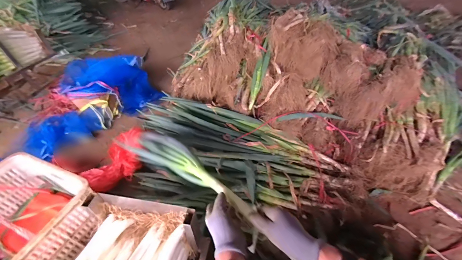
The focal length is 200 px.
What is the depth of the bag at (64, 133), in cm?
109.7
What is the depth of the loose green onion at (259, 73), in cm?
101.6
